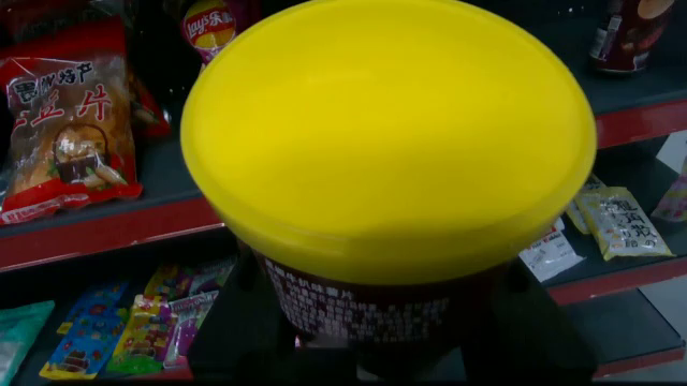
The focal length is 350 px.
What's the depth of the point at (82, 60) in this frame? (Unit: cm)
around 44.4 cm
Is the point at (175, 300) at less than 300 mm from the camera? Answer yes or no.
no
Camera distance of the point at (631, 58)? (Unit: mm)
around 416 mm
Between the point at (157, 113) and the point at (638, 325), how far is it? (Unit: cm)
around 130.2 cm
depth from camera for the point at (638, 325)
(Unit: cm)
around 98.0 cm
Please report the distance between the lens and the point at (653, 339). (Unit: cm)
around 95.7 cm
